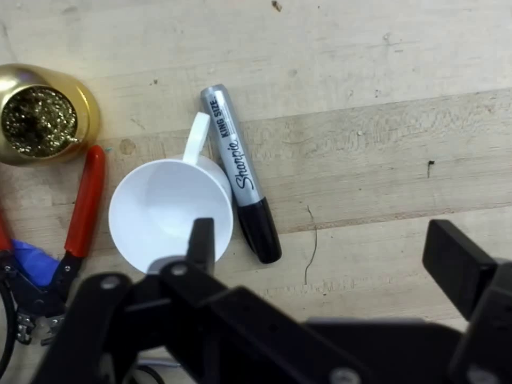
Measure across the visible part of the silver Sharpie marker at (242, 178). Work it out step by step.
Actual size ≈ 13.8 cm
Edges: (210, 86), (271, 262)
Size in pixels = √((271 − 210)² + (262 − 86)²) = 186 px
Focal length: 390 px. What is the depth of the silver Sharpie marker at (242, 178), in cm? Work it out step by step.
Depth = focal length × actual size / size in pixels = 390 × 13.8 / 186 = 28.9 cm
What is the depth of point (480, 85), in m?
0.29
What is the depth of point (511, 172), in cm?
30.8
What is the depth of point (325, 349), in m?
0.08
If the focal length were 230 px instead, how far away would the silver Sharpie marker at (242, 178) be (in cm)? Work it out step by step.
Depth = focal length × actual size / size in pixels = 230 × 13.8 / 186 = 17.1 cm
